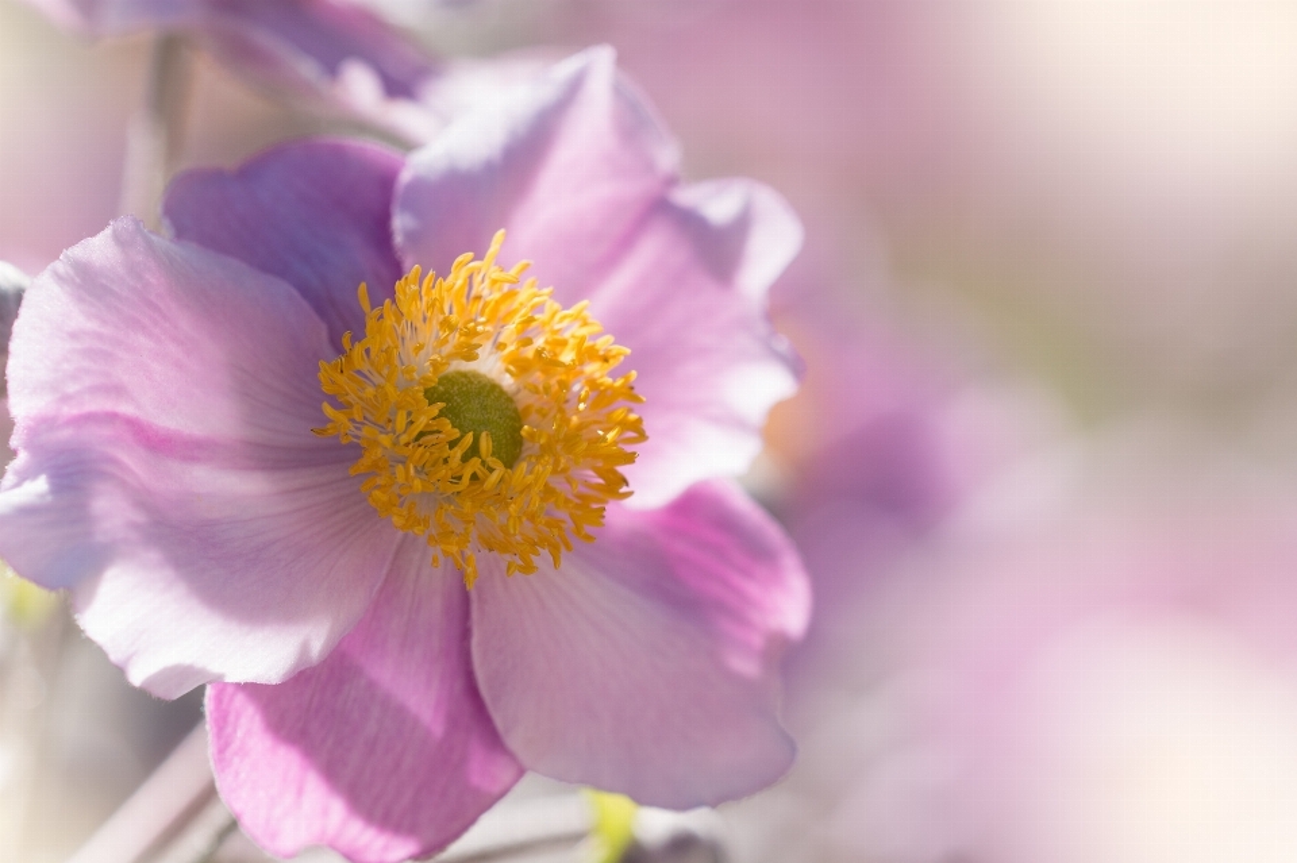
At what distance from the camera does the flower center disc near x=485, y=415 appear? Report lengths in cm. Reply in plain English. That's 12.6 centimetres.
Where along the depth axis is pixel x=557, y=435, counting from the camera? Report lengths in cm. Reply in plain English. Roughly 12.4 centimetres from the viewpoint.
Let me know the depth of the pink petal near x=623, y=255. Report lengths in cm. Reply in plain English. It's 13.1 centimetres away.
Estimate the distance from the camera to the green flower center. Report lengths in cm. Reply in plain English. Roughly 12.5 centimetres.
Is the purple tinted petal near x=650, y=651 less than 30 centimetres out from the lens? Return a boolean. true
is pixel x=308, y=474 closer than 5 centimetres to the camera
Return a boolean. false
